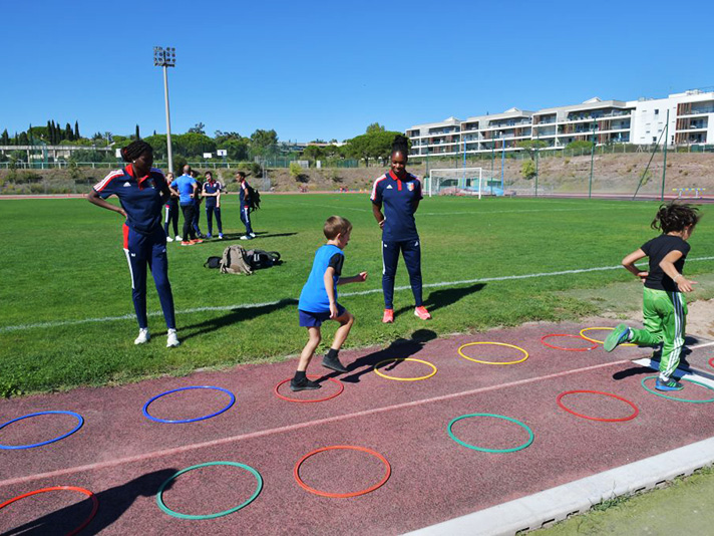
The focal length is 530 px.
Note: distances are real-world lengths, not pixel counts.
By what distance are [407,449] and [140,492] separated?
180cm

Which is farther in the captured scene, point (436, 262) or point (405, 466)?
point (436, 262)

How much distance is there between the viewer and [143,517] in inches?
121

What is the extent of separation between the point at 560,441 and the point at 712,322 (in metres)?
4.72

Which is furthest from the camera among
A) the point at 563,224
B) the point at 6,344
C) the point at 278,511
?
the point at 563,224

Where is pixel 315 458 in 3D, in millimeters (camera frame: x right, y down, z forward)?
(-291, 1326, 3726)

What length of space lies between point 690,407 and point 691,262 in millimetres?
8562

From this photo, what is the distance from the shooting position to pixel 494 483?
3415 mm

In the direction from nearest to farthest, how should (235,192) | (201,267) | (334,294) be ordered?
(334,294) → (201,267) → (235,192)

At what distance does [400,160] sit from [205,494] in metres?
4.95

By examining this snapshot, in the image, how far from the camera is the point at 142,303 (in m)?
6.29

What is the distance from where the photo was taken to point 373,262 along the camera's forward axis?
40.1 feet

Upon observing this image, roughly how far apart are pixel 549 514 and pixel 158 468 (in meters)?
2.50

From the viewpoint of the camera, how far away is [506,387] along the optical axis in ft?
16.5

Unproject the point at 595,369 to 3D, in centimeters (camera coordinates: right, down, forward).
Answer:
(245, 105, 552)

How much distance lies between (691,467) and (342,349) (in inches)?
140

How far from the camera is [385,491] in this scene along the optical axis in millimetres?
3322

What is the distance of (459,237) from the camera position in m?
17.3

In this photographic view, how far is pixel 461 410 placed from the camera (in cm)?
455

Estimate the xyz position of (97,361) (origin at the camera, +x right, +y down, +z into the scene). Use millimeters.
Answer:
(-2667, 964, 5476)

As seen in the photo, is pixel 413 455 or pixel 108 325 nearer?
pixel 413 455

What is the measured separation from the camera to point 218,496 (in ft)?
10.8

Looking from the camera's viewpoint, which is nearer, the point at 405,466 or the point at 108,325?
the point at 405,466
